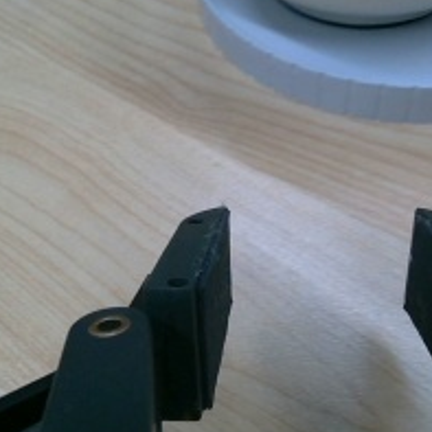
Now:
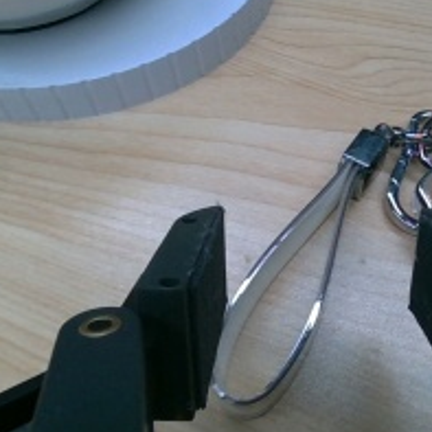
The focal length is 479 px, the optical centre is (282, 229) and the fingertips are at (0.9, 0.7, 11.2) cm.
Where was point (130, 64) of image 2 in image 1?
out of view
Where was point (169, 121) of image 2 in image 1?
out of view
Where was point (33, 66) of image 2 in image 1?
[362, 63]
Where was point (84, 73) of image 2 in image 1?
[416, 80]
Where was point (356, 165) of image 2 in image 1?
out of view
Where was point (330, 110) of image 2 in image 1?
out of view
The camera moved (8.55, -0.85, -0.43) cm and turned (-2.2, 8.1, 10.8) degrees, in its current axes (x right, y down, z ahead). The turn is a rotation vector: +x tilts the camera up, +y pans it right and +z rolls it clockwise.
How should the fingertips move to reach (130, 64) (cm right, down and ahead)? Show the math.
Match in image 1: out of view, so can't triangulate
Depth by eye ≈ 16.1 cm
Right of the camera = (x - centre x) * depth / focal length = (130 - 282) * 16.1 / 479 = -5.1 cm
Down from the camera = (y - centre y) * depth / focal length = (64 - 229) * 16.1 / 479 = -5.5 cm
Offset = (right, down, depth) - fingertips = (-5.1, -5.5, 16.1) - (0.9, 0.7, 11.2) = (-6.0, -6.2, 4.9) cm
Would the fingertips close on that exact spot? no
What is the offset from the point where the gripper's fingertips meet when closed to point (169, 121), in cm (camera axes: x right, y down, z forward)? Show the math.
Match in image 1: out of view, so can't triangulate
Depth by eye ≈ 16.6 cm
Right of the camera = (x - centre x) * depth / focal length = (169 - 282) * 16.6 / 479 = -3.9 cm
Down from the camera = (y - centre y) * depth / focal length = (121 - 229) * 16.6 / 479 = -3.7 cm
Offset = (right, down, depth) - fingertips = (-3.9, -3.7, 16.6) - (0.9, 0.7, 11.2) = (-4.8, -4.4, 5.4) cm
Would the fingertips close on that exact spot? no
